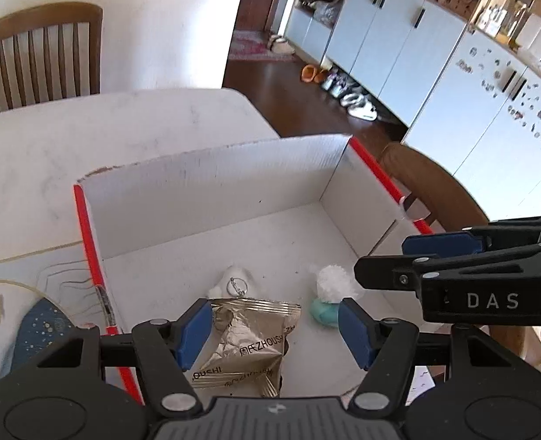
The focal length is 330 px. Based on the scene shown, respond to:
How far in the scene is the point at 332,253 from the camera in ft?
1.244

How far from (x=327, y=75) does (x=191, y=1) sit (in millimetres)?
1632

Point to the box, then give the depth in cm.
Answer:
(209, 184), 30.5 cm

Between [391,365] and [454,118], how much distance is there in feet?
6.441

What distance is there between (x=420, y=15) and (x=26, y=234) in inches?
85.31

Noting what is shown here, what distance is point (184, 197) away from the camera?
299 mm

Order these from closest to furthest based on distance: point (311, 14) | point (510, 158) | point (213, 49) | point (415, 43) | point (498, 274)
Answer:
point (498, 274) < point (213, 49) < point (510, 158) < point (415, 43) < point (311, 14)

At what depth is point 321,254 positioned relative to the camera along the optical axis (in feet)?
1.231

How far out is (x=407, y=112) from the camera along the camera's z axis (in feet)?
6.272

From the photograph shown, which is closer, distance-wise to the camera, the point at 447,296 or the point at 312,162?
the point at 447,296

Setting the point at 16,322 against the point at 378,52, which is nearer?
the point at 16,322

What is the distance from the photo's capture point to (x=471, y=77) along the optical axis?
1.441m

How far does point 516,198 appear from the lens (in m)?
1.401

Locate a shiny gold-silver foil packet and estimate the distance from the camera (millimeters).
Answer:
(243, 351), 234 millimeters

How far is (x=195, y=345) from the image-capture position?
10.9 centimetres

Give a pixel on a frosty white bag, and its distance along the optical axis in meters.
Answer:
[333,281], 0.307 meters

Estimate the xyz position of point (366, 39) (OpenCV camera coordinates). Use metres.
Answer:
(0.671, -1.286, 2.010)

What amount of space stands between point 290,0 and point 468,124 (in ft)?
6.518

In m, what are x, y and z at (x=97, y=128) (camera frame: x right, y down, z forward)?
(-0.254, -0.135, 0.420)

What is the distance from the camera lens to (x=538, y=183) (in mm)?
1264
